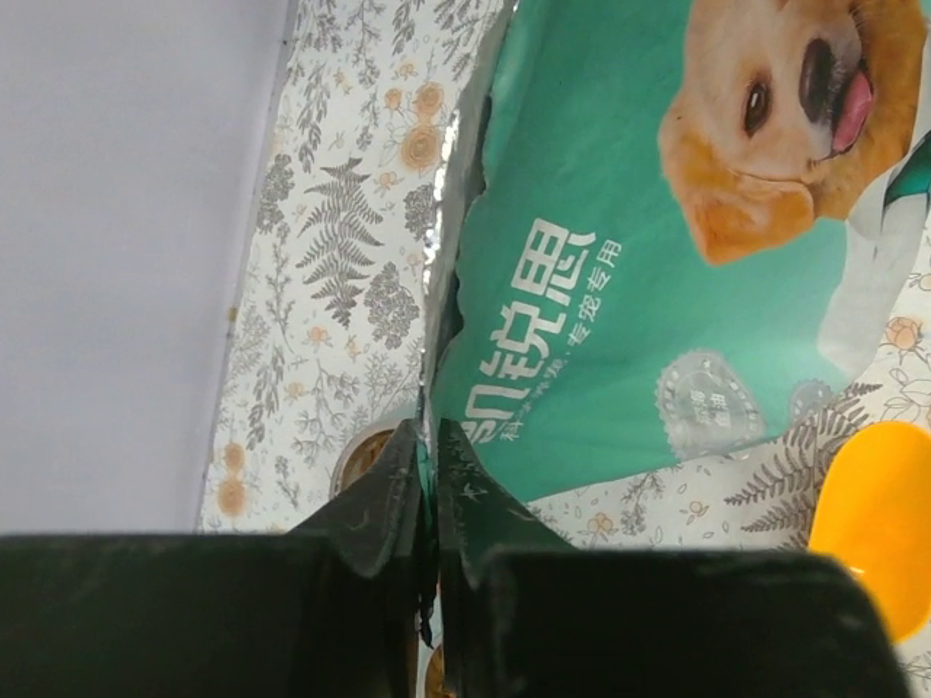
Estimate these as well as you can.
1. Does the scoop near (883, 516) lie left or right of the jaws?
Right
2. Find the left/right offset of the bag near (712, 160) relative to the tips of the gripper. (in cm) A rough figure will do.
Right by 7 centimeters
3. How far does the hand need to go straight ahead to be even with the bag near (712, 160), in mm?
58 millimeters
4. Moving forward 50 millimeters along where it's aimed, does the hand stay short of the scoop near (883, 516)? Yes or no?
Yes
